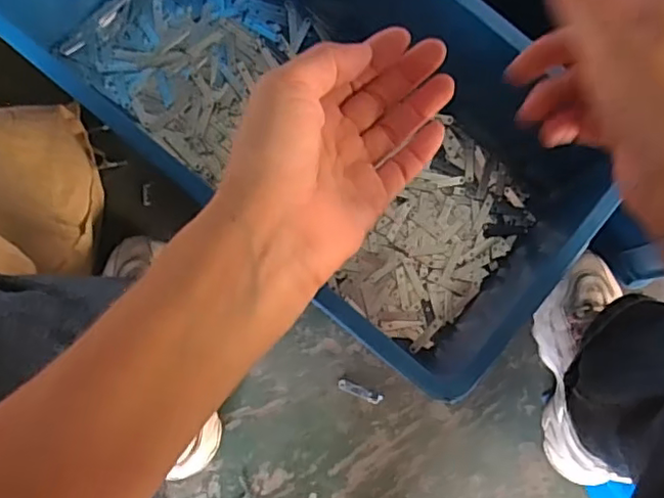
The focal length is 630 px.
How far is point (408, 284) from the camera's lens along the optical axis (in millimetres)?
720

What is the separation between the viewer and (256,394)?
0.721 metres

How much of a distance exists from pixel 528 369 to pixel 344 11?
481mm

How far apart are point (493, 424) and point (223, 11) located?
23.02 inches

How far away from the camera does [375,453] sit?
0.705 meters

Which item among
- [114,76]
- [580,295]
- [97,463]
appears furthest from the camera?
[114,76]

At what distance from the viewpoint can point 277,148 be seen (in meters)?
0.230

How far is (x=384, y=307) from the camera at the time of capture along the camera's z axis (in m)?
0.717

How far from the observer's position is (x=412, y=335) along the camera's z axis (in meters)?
0.713

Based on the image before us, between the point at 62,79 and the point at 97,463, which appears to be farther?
the point at 62,79

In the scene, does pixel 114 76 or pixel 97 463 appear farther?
pixel 114 76

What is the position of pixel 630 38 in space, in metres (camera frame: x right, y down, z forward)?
(0.109, -0.076, 0.224)

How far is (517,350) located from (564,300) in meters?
0.088

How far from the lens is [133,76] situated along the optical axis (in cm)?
74.9

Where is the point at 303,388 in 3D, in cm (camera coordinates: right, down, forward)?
(-3.2, 16.1, 72.1)

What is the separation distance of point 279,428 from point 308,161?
0.538 meters

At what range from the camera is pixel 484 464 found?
0.709 meters

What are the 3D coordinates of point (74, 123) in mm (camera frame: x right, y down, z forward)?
(-290, -141, 740)

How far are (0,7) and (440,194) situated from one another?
48.9 centimetres

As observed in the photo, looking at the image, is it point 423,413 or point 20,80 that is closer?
point 423,413

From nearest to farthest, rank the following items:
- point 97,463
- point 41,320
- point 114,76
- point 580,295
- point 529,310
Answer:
point 97,463 → point 41,320 → point 529,310 → point 580,295 → point 114,76

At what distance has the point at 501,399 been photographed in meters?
0.715

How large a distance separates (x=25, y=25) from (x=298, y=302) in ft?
1.982
